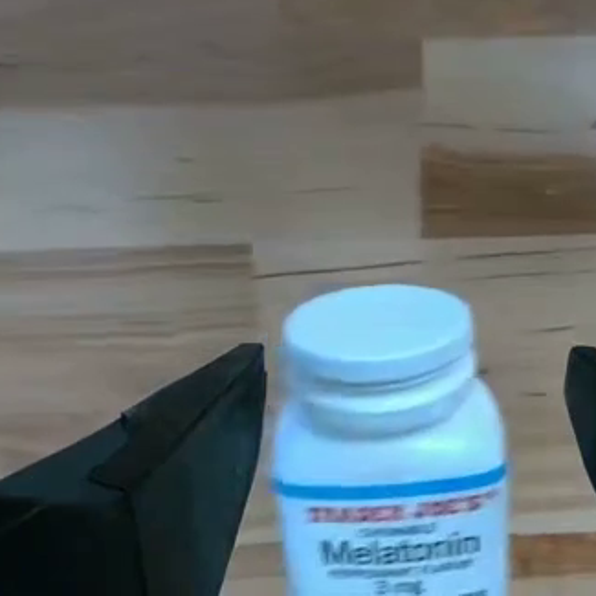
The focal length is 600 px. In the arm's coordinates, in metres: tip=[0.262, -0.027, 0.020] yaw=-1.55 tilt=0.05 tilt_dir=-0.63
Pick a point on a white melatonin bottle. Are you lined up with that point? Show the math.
White melatonin bottle: at (386, 441)
Going straight down, the gripper lands at: (425, 358)
Gap right in the picture ≈ -0.007 m
Gap up in the picture ≈ -0.018 m
Picture right, in the arm's axes = (cos(yaw), sin(yaw)) = (cos(-1.55), sin(-1.55)) = (0.021, -1.000)
Picture up, in the arm's axes = (-sin(yaw), cos(yaw)) = (1.000, 0.021)
Move = gap right · picture right + gap up · picture up = -0.007 · (0.021, -1.000) + (-0.018) · (1.000, 0.021) = (-0.018, 0.007) m
Goal = tip + move = (0.262, -0.027) + (-0.018, 0.007) = (0.244, -0.020) m
Distance to move = √((-0.018)² + 0.007²) = 0.019 m
Lined up (within 0.02 m)? 0.019 < 0.02, so yes
